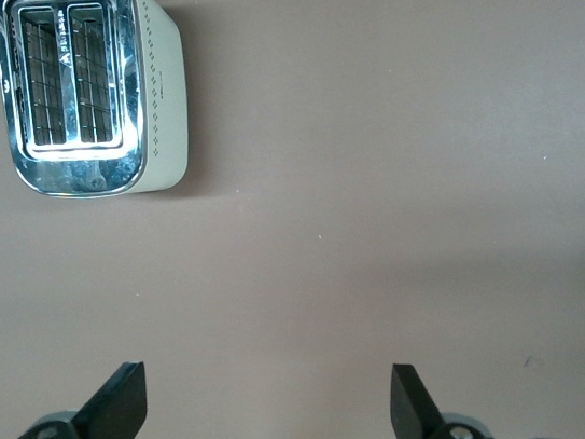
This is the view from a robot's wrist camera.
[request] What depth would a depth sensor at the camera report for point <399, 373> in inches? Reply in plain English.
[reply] The camera is 5.9 in from point <399, 373>.
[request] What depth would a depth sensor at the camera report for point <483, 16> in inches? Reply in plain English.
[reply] The camera is 22.8 in from point <483, 16>.
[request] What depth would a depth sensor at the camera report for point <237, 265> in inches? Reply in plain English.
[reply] The camera is 24.9 in from point <237, 265>.
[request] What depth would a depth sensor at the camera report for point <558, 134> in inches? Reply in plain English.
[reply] The camera is 23.2 in from point <558, 134>.
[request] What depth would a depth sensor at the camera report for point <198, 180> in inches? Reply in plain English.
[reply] The camera is 24.4 in from point <198, 180>.
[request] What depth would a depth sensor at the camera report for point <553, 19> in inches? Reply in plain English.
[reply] The camera is 22.6 in from point <553, 19>.
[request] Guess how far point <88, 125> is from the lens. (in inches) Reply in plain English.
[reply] The depth is 18.4 in.
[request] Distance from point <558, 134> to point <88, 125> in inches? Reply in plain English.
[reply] 24.3 in
